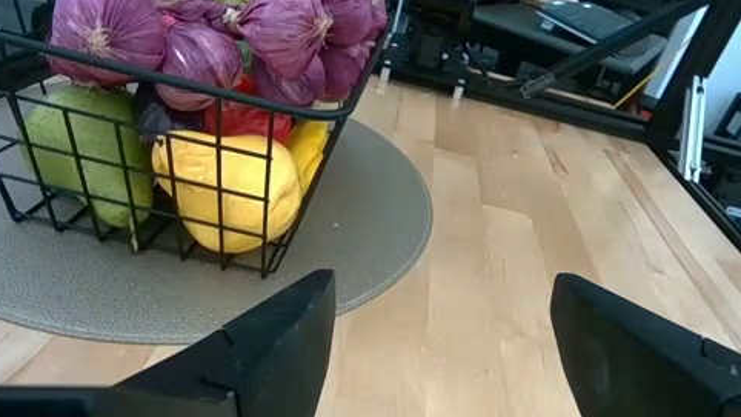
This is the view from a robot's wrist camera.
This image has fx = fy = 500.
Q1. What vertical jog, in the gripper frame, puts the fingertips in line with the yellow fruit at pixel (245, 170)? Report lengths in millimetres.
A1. Move 23 millimetres down.

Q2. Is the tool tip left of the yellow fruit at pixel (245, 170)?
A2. no

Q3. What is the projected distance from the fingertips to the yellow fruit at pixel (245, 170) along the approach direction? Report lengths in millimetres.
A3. Approximately 182 millimetres.

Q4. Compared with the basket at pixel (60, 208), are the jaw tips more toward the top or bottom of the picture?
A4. The jaw tips are nearer the bottom of the picture than the basket at pixel (60, 208).

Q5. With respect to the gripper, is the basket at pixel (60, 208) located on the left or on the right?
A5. For the basket at pixel (60, 208), it's left.

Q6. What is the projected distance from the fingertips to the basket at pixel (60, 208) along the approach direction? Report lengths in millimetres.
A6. About 209 millimetres along the axis.

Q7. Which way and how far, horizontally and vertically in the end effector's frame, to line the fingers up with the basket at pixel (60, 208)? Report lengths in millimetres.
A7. You'd move 236 millimetres left and 56 millimetres down.

